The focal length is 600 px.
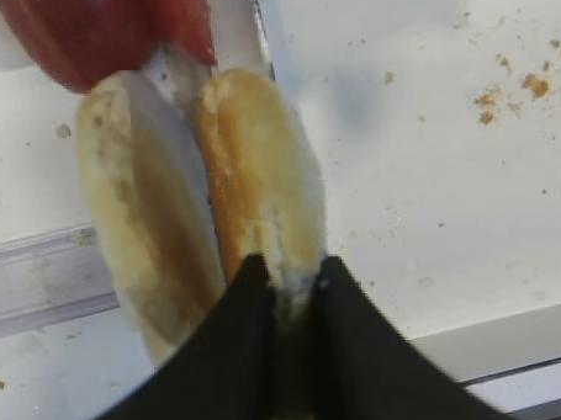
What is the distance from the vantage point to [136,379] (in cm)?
26.4

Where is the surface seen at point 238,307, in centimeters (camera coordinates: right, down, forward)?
(-0.7, 1.5, 9.6)

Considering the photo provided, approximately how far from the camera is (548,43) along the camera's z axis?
23.0 cm

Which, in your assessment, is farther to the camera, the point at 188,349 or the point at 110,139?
the point at 110,139

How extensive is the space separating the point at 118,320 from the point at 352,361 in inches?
7.56

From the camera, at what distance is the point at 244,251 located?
0.112 m

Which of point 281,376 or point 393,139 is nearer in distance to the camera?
point 281,376

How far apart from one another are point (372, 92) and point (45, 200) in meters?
0.133

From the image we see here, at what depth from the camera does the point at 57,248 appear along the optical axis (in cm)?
24.3

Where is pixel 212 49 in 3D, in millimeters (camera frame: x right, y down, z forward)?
(-20, -48, 177)

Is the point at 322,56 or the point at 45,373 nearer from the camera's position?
the point at 322,56

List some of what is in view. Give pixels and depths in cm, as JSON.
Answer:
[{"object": "bun halves", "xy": [260, 174], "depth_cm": 10.7}, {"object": "tray", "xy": [536, 319], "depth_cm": 26.3}]

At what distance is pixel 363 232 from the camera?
249 mm

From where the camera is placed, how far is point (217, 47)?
222 mm

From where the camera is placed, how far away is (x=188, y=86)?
22.7cm

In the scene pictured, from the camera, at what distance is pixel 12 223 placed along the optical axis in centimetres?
23.8

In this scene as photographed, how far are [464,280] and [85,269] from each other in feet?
0.513

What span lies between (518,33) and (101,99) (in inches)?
6.61
